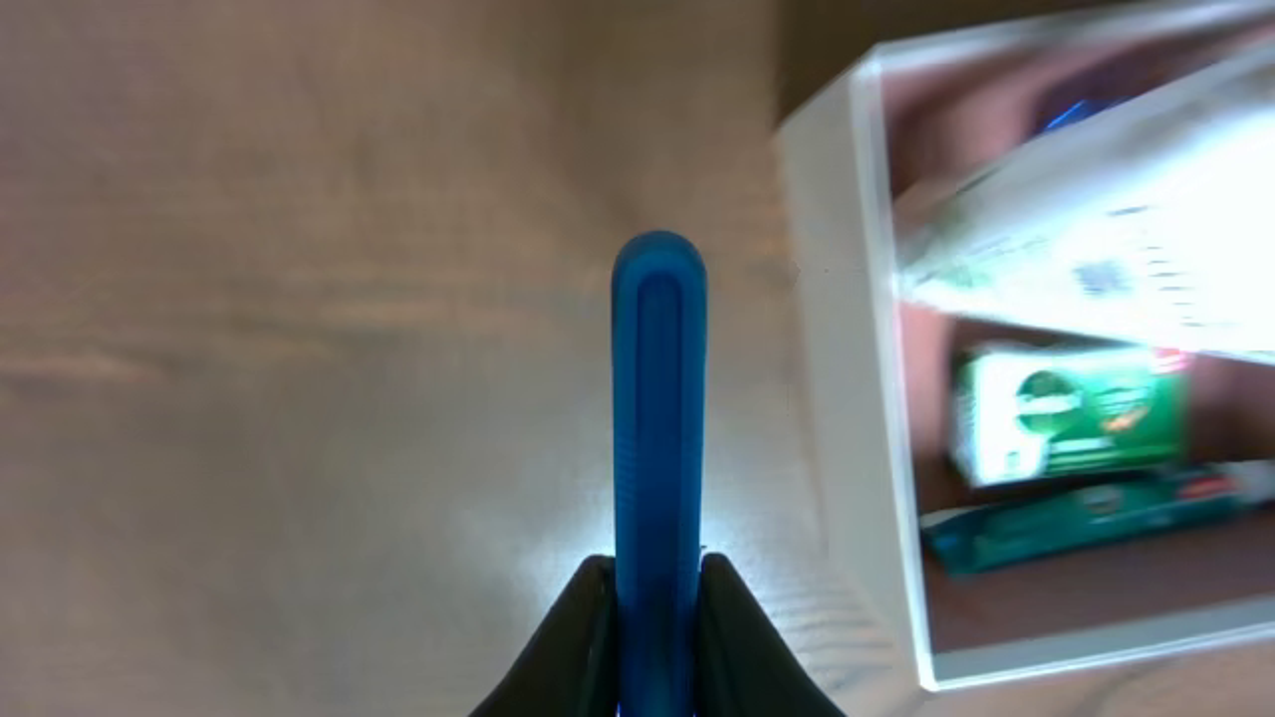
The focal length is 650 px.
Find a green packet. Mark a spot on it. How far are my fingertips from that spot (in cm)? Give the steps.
Where the fingertips would meet: at (636, 588), depth ≈ 9.5 cm
Green packet: at (1068, 411), depth ≈ 25.5 cm
Ahead = object depth − fingertip depth = 25.5 − 9.5 = 16.0 cm
Right of the fingertips ≈ 17.0 cm
Down from the fingertips ≈ -1.3 cm
Straight-line distance = √(ahead² + right² + down²) = √(16.0² + 17.0² + (-1.3)²) = 23.4 cm
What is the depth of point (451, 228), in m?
0.262
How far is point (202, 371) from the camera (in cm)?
26.4
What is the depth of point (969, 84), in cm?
23.3
